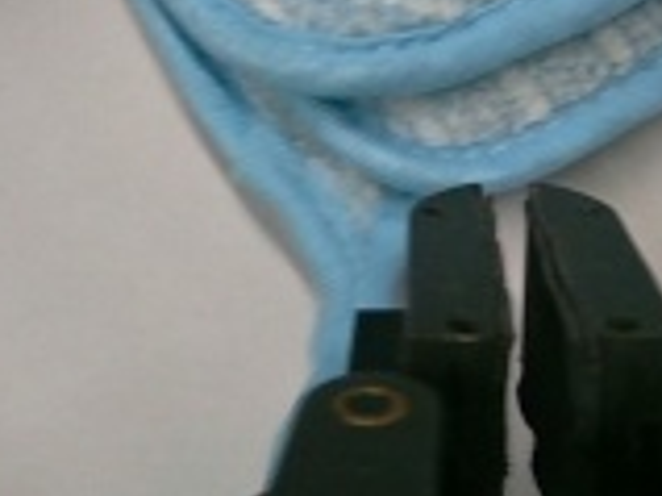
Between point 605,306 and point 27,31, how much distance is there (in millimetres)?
135

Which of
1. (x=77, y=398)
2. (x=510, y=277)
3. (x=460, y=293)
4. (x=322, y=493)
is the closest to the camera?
(x=322, y=493)

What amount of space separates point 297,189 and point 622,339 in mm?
79

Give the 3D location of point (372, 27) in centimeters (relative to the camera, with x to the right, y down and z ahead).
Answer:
(0.6, -3.2, 13.1)

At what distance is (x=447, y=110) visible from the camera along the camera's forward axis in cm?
13.3

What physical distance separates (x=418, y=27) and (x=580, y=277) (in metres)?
0.06

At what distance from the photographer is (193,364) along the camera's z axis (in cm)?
14.1

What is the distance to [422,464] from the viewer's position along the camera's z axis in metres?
0.06

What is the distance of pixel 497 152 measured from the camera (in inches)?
5.17

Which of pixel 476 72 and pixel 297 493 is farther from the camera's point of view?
pixel 476 72

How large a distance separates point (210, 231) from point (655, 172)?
2.78 inches

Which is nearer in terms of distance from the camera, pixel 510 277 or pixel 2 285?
pixel 510 277

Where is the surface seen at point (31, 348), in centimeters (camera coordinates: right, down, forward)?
(-4.7, 1.6, 15.0)

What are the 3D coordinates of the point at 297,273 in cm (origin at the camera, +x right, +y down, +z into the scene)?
(-0.5, 0.4, 14.2)

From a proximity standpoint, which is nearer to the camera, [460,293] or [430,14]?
[460,293]

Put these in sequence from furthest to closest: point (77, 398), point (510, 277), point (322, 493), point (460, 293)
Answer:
point (77, 398) → point (510, 277) → point (460, 293) → point (322, 493)

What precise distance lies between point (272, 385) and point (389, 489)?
0.256 ft

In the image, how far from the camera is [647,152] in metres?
0.13

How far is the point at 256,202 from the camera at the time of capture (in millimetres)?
148

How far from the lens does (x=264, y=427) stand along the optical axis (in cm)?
13.5

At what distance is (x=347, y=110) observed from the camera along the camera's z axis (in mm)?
137

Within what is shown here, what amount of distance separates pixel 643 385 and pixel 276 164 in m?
0.08

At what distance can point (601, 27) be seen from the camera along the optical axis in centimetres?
12.7
